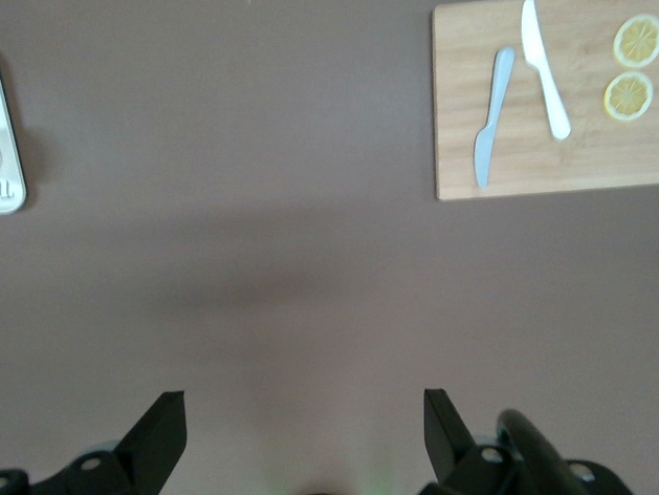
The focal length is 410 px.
Depth of the board at <549, 164> from the viewer in metres? Digits only.
0.532

Tell me the distance between the board at <549, 164> and the spot at <237, 56>. [metres] Digits only.
0.432

How far off is the spot at <187, 318> from the spot at <615, 440> in metres? Digits only.
0.697

how far the spot at <37, 280> from the spot at <441, 104>
[metres] Digits only.
0.628

Camera-to-spot at <37, 280> range in metres? Digits only.
0.597

From the viewpoint of this shot, is the spot at <237, 56> under 0.3 m away?
no

